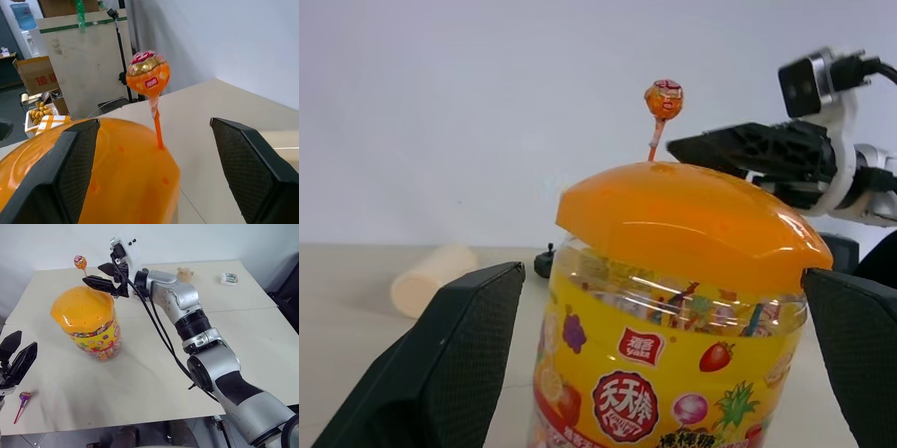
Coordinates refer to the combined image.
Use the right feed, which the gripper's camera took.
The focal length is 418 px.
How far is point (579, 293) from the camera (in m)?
0.17
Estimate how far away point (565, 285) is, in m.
0.17
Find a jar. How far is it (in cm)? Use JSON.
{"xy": [656, 399], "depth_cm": 15.9}
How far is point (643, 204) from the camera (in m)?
0.16
